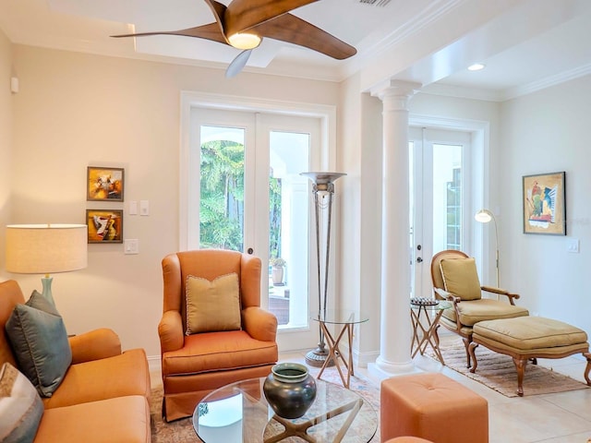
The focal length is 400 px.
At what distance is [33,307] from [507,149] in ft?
15.9

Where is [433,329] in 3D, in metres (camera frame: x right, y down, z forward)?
(1.25, 0.98, 3.59)

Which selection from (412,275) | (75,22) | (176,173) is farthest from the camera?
(412,275)

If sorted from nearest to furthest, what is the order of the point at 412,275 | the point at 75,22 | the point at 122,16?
the point at 122,16 → the point at 75,22 → the point at 412,275

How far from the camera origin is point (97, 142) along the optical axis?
329 centimetres

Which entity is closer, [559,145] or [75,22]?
[75,22]

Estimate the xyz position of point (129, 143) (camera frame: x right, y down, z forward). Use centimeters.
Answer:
(-141, -67, 337)

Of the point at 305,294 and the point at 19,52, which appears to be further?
the point at 305,294

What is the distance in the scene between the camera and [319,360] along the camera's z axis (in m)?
3.57

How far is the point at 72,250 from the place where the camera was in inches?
103

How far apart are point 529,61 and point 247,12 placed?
11.1 feet

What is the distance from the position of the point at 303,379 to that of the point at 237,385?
2.01 ft

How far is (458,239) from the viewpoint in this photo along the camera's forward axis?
4.69 metres

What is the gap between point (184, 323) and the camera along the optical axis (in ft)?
9.84

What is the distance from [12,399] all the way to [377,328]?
9.35ft

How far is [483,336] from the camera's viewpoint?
336 centimetres

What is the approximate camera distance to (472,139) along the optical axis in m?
4.75

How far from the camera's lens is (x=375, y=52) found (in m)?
3.30

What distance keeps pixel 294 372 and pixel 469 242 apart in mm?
3551

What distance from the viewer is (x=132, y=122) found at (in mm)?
3375

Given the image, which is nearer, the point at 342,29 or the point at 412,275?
the point at 342,29

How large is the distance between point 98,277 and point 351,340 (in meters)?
2.14

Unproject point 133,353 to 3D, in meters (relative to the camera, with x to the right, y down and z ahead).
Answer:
(-1.01, 0.82, 2.47)
